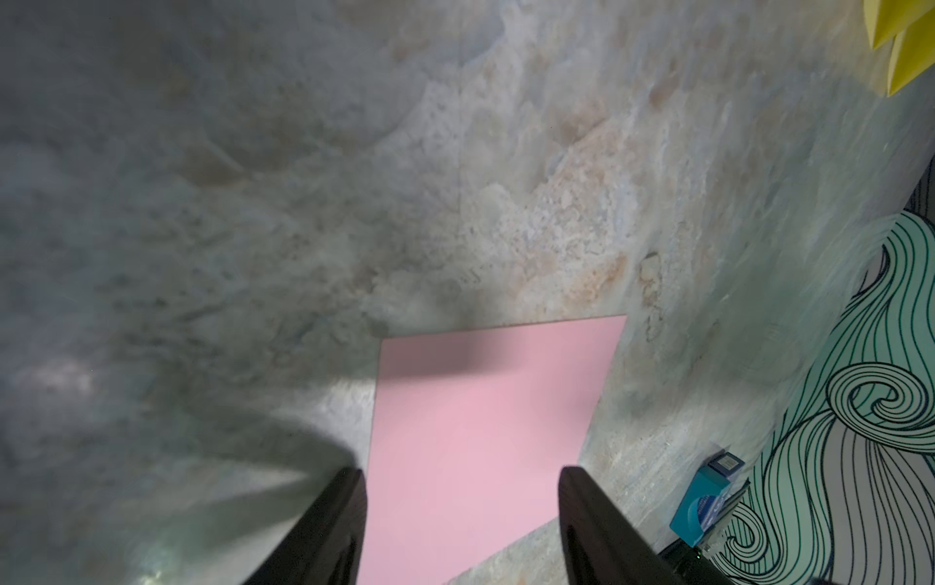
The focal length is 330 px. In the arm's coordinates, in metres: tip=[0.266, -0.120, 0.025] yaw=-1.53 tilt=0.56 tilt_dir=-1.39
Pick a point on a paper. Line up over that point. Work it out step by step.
Paper: pixel (481, 420)
Spot straight below the gripper: (430, 437)
Error right in the picture ≈ 0.021 m
Error up in the picture ≈ -0.003 m
Picture right, in the arm's axes = (cos(yaw), sin(yaw)) = (cos(-1.53), sin(-1.53)) = (0.041, -0.999)
Picture up, in the arm's axes = (-sin(yaw), cos(yaw)) = (0.999, 0.041)
Move = error right × picture right + error up × picture up = 0.021 × (0.041, -0.999) + (-0.003) × (0.999, 0.041) = (-0.002, -0.021) m
Target = tip + move = (0.266, -0.120) + (-0.002, -0.021) = (0.264, -0.141) m
Distance to move = √((-0.002)² + (-0.021)²) = 0.021 m
Lined up already (within 0.02 m)? 0.021 ≥ 0.02, so no
